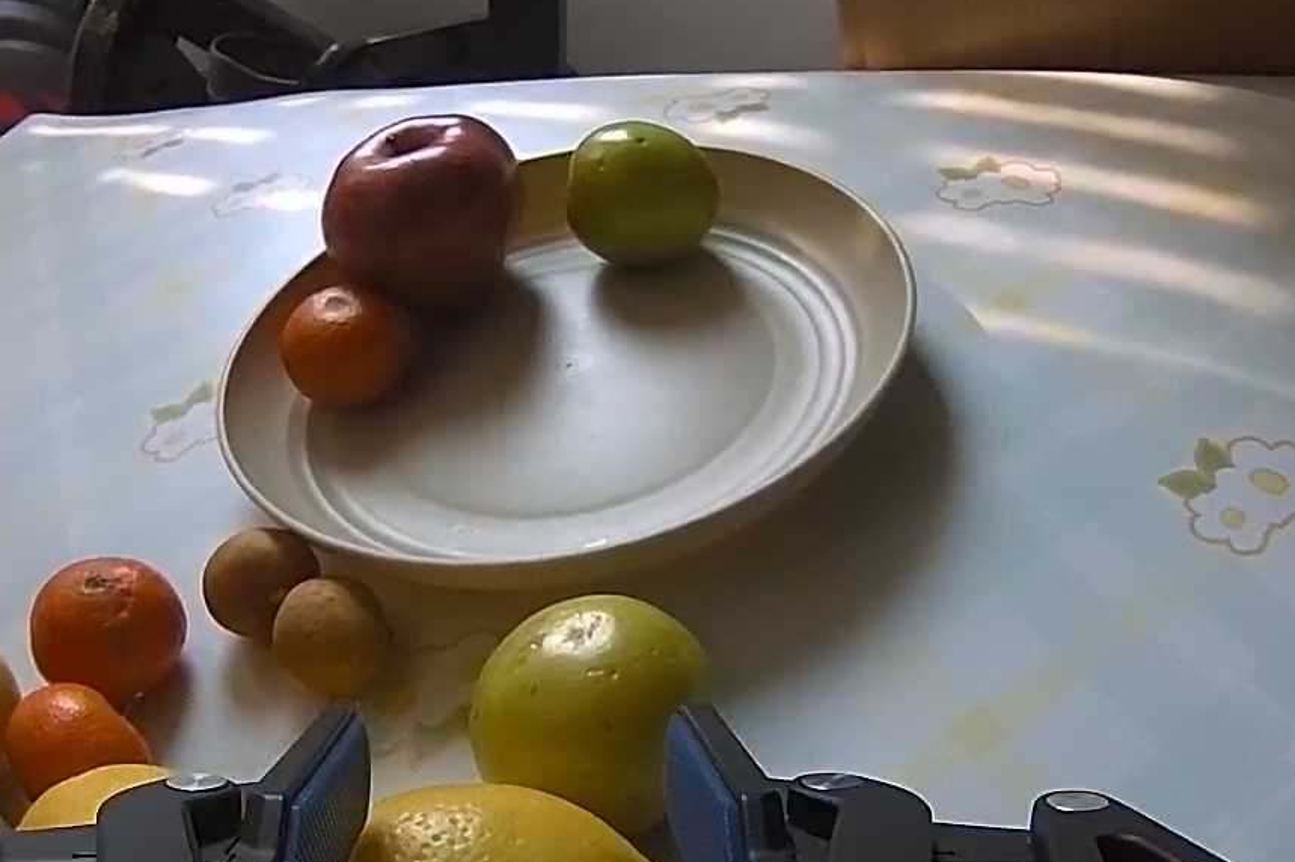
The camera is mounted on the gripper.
Distance of the red apple at [419, 205] relative to the plate at [605, 416] (mm)? Reply in plain English.
Answer:
As the crow flies, the plate at [605, 416] to the red apple at [419, 205] is 83 millimetres.
Grasp planning: width of the small orange at [344, 342] (mm)? Reply in plain English.
Answer:
A gripper closing on the small orange at [344, 342] needs an opening of about 38 millimetres.
Let's figure out how wide the red apple at [419, 205] is. Answer in mm. Reply in plain English.
Answer:
To grasp the red apple at [419, 205], the gripper must open about 57 millimetres.
Which sits further from the lens, the small orange at [344, 342] or the exercise bike at [68, 8]? Reply in plain English.
Answer:
Comparing how far the exercise bike at [68, 8] and the small orange at [344, 342] are from the camera, the farther is the exercise bike.
